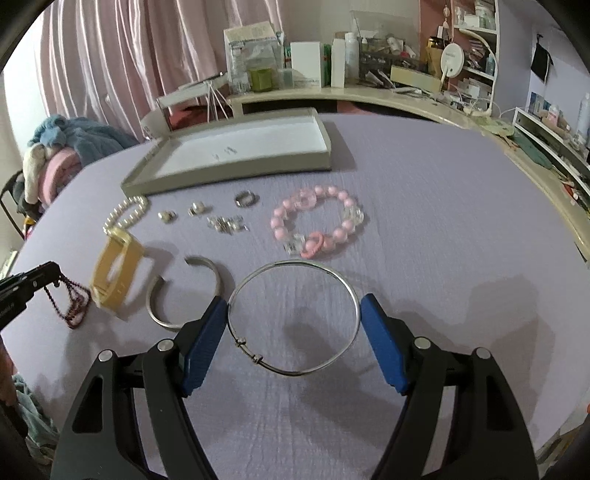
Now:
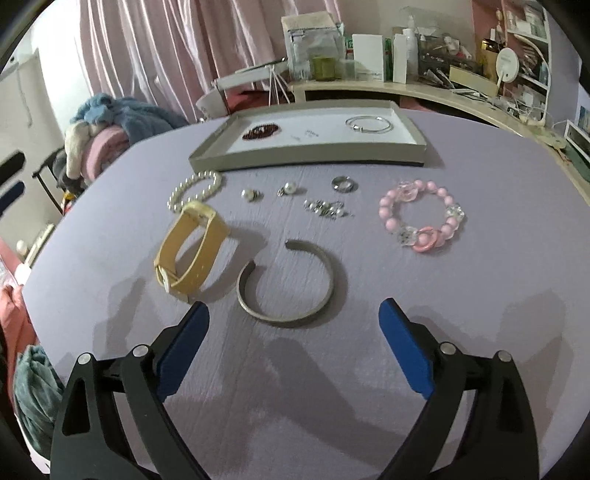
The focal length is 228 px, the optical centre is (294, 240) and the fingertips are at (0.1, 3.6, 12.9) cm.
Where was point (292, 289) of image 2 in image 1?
[192, 299]
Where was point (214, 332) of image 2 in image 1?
[133, 340]
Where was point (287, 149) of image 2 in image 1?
[205, 169]
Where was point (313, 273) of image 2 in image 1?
[209, 283]
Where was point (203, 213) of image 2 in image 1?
[122, 239]
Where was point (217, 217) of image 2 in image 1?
[133, 241]
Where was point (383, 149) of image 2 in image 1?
[291, 159]
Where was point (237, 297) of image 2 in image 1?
[147, 308]
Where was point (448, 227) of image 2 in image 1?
[341, 231]
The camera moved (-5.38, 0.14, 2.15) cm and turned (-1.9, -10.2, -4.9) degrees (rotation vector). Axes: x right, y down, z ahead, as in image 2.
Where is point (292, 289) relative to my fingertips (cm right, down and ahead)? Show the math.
Match in image 1: (192, 299)
Lens distortion: too large to triangulate
Estimated depth ≈ 15.4 cm
Right of the camera = (x − centre x) × depth / focal length = (292 − 294) × 15.4 / 228 = -0.1 cm
Down from the camera = (y − centre y) × depth / focal length = (289 − 240) × 15.4 / 228 = 3.3 cm
Offset = (right, down, depth) − fingertips = (-0.1, 3.3, 15.4) − (0.1, 3.6, 12.9) = (-0.2, -0.3, 2.5) cm
Between the fingers? no
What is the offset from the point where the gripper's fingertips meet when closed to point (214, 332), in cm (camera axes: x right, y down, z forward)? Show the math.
Match in image 1: (133, 340)
Lens distortion: too large to triangulate
Estimated depth ≈ 14.0 cm
Right of the camera ≈ -5.5 cm
Down from the camera ≈ 6.3 cm
Offset = (right, down, depth) − fingertips = (-5.5, 6.3, 14.0) − (0.1, 3.6, 12.9) = (-5.6, 2.7, 1.1) cm
Between the fingers? no
